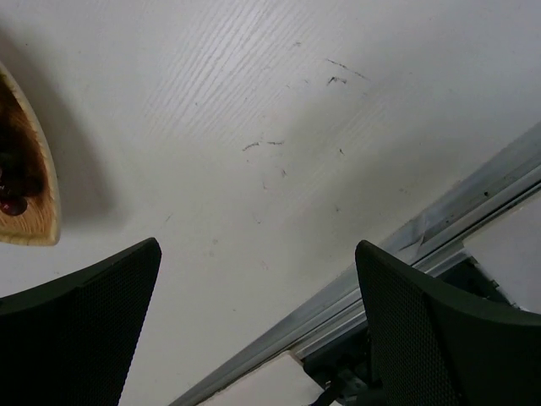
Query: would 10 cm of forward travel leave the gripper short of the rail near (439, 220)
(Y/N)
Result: N
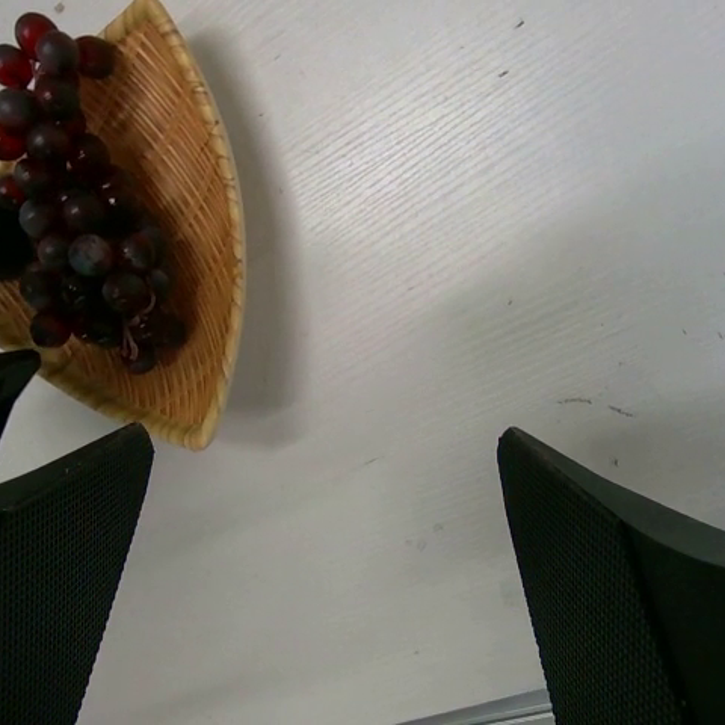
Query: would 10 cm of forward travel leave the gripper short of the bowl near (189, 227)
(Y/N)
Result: Y
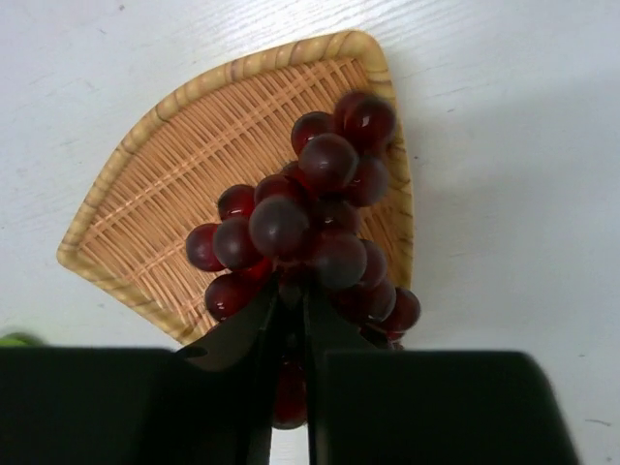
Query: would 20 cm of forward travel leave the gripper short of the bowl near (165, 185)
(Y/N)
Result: N
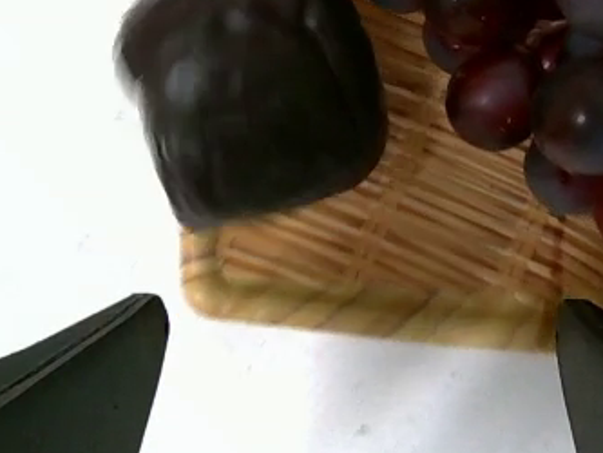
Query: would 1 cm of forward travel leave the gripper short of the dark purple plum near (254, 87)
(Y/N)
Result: Y
